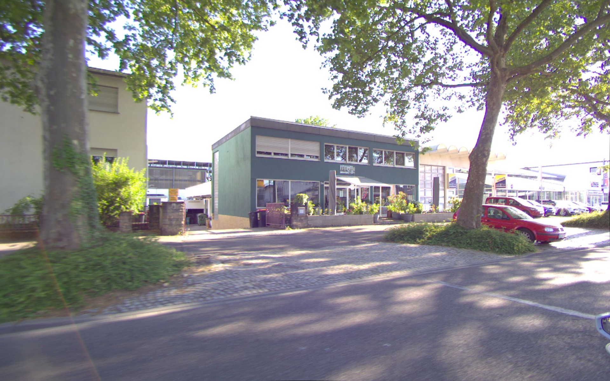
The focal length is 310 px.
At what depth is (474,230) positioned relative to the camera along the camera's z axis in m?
10.9

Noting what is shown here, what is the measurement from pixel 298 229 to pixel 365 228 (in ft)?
10.9

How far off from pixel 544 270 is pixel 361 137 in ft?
61.8

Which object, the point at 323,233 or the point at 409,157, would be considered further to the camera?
the point at 409,157

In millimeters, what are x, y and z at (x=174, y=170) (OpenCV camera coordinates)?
(-25690, -4244, 60376)

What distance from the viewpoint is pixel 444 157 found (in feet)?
98.1

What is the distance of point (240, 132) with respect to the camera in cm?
2163

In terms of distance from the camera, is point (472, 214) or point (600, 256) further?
point (472, 214)

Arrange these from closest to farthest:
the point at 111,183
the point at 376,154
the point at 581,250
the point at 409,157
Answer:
1. the point at 581,250
2. the point at 111,183
3. the point at 409,157
4. the point at 376,154

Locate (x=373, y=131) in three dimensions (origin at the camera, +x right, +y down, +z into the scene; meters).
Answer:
(5.37, -4.78, 25.32)

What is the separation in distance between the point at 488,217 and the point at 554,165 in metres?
59.5

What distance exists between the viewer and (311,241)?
35.6 ft

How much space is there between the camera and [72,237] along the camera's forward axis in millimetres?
5705

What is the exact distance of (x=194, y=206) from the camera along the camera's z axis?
168 ft

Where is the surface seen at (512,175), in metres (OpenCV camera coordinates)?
(30.31, -2.46, 46.12)

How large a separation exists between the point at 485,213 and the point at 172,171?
5790 centimetres

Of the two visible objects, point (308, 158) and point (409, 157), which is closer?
point (308, 158)

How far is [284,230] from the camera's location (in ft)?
47.4

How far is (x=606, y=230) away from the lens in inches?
643

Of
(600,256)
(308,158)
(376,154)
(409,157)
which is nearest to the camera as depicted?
(600,256)

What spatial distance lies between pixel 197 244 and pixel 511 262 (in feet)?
29.1

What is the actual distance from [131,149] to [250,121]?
7.08m

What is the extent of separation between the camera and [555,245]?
1124 cm
